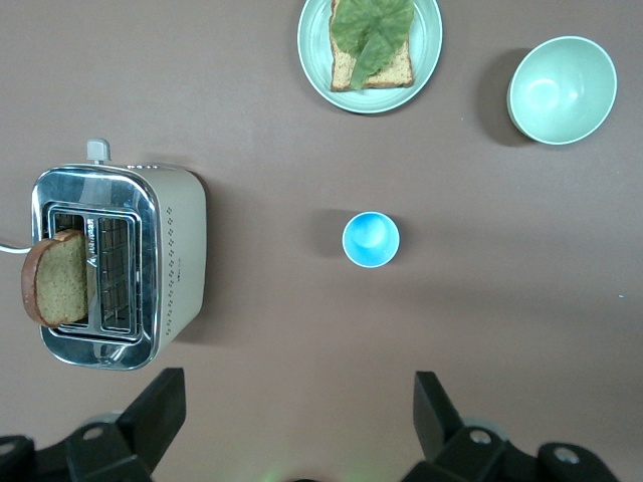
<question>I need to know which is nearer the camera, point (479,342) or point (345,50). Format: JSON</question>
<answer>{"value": "point (345,50)"}</answer>
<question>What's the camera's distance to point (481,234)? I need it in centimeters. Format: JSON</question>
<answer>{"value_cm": 60.4}</answer>
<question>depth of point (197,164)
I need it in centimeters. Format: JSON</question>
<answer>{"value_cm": 60.6}</answer>
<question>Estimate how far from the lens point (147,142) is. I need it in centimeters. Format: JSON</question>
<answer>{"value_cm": 60.3}</answer>
